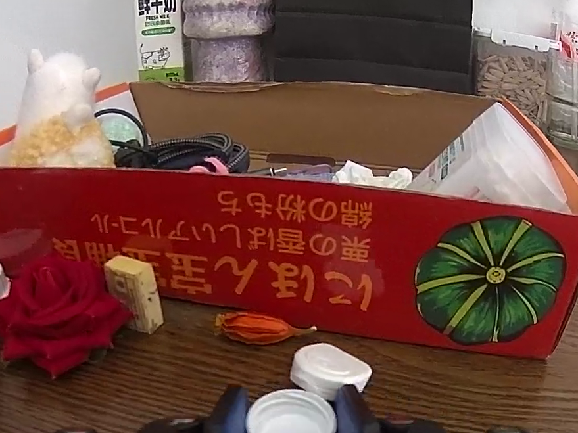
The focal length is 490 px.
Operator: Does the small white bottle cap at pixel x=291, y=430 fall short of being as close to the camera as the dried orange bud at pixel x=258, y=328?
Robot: no
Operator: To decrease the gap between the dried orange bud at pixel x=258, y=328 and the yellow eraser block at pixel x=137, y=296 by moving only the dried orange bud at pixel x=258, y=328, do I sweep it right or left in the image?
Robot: left
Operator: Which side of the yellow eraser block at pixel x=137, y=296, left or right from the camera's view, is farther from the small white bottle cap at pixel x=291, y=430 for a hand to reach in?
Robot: left
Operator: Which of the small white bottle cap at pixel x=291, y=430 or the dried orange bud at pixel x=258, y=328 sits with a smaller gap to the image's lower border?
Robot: the small white bottle cap
